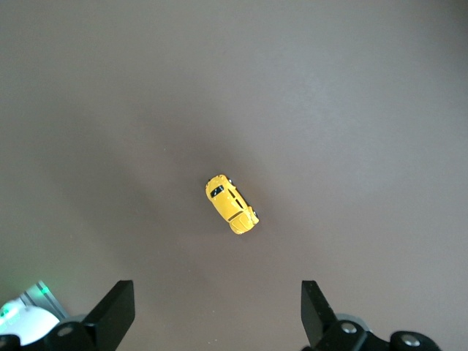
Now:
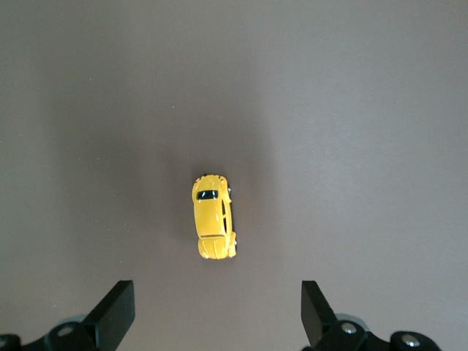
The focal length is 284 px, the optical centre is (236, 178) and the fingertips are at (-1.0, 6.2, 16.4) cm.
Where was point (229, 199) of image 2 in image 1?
[233, 187]
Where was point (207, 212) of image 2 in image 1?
[223, 202]
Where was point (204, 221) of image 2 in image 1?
[225, 209]
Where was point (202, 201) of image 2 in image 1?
[216, 197]
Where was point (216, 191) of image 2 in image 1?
[221, 185]
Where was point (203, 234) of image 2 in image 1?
[229, 218]
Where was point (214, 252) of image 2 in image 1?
[244, 226]
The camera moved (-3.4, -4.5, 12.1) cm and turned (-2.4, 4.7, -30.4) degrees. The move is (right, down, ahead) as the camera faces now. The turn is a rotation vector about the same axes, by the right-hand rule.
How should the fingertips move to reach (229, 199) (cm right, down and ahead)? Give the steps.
In image 1: (233, 187)
Lens distortion: small
Corrected for the turn = (233, 187) rotated by (2.4, -4.7, 30.4) degrees = (210, 167)
Parallax in y = 167 − 199 = -32 px
Pixels from centre = 167 − 178 = -11 px
Depth = (focal length × move down − pixels from centre × move ahead) ÷ parallax = (284 × (-4.5) − (-11) × 12.1) ÷ (-32) = (-1278 − (-133.1)) ÷ (-32) = -1144.9 ÷ (-32) = 35.8 cm
Right of the camera = (x − centre x) × depth ÷ focal length = (229 − 236) × 35.8 ÷ 284 = -0.9 cm
Down from the camera = (y − centre y) × depth ÷ focal length = (199 − 178) × 35.8 ÷ 284 = 2.6 cm
From the fingertips = (right, down, depth) − fingertips = (-0.9, 2.6, 35.8) − (-1.0, 6.2, 16.4) = (0.1, -3.6, 19.4) cm
Between the fingers? no
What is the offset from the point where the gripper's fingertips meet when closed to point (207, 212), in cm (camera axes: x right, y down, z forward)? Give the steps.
In image 1: (223, 202)
Lens distortion: small
Corrected for the turn = (223, 202) rotated by (2.4, -4.7, 30.4) degrees = (193, 175)
Parallax in y = 175 − 212 = -37 px
Pixels from centre = 175 − 178 = -3 px
Depth = (focal length × move down − pixels from centre × move ahead) ÷ parallax = (284 × (-4.5) − (-3) × 12.1) ÷ (-37) = (-1278 − (-36.3)) ÷ (-37) = -1241.7 ÷ (-37) = 33.6 cm
Right of the camera = (x − centre x) × depth ÷ focal length = (207 − 236) × 33.6 ÷ 284 = -3.4 cm
Down from the camera = (y − centre y) × depth ÷ focal length = (212 − 178) × 33.6 ÷ 284 = 4.0 cm
From the fingertips = (right, down, depth) − fingertips = (-3.4, 4.0, 33.6) − (-1.0, 6.2, 16.4) = (-2.4, -2.2, 17.2) cm
Between the fingers? no
